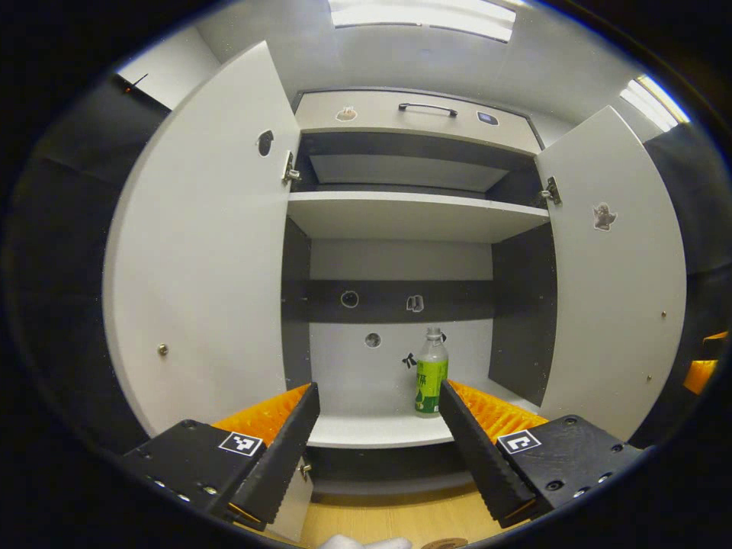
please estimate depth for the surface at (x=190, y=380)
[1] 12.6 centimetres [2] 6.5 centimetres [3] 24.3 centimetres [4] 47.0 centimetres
1
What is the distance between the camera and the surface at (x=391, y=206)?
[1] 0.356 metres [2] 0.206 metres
1
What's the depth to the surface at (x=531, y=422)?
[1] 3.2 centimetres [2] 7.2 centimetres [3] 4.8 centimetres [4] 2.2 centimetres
2
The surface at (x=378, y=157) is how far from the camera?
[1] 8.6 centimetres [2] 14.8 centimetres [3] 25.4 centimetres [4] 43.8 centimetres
4
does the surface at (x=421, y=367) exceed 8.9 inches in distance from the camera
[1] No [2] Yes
2
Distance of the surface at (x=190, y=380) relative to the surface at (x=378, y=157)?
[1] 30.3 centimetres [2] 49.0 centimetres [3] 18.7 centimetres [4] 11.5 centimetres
2
